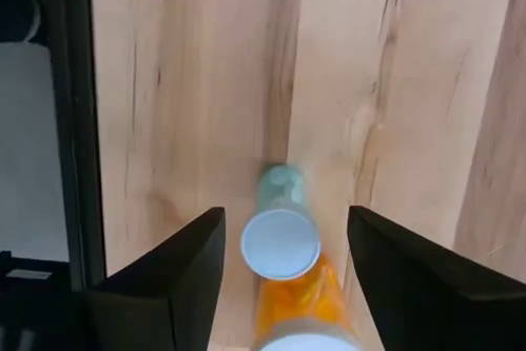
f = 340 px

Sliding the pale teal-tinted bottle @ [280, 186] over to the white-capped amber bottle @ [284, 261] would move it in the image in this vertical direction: down.
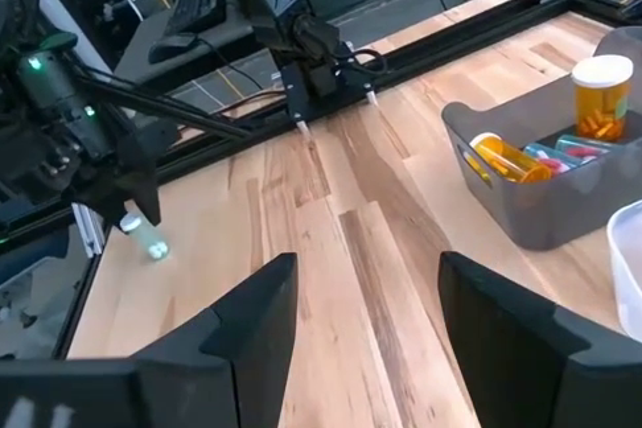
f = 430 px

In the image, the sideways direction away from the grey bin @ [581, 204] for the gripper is left.
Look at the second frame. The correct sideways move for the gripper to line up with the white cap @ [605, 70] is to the right.
